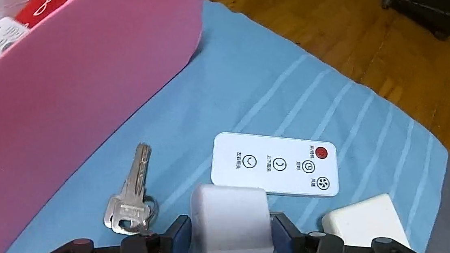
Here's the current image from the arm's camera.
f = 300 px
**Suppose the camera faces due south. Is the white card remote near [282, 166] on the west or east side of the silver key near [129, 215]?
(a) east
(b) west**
(b) west

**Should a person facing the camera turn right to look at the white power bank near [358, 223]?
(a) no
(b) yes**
(a) no

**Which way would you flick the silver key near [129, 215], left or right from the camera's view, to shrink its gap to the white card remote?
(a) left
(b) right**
(b) right

